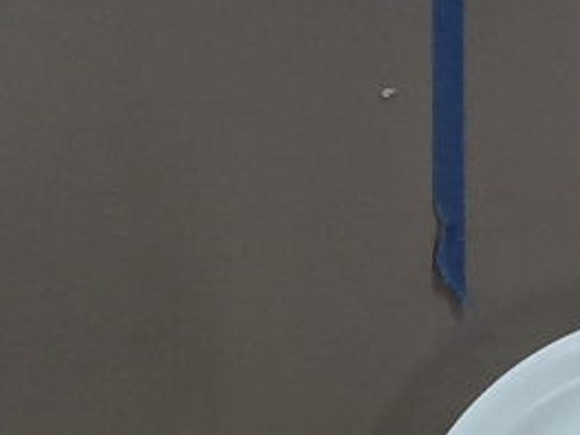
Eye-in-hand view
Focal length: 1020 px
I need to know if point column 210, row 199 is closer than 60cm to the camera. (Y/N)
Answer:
Y.
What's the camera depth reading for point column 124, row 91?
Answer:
About 33cm.
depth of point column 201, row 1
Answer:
About 33cm.
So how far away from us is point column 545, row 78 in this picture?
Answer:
About 32cm.
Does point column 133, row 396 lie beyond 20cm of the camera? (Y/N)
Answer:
Y.
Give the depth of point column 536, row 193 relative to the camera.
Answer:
About 31cm.
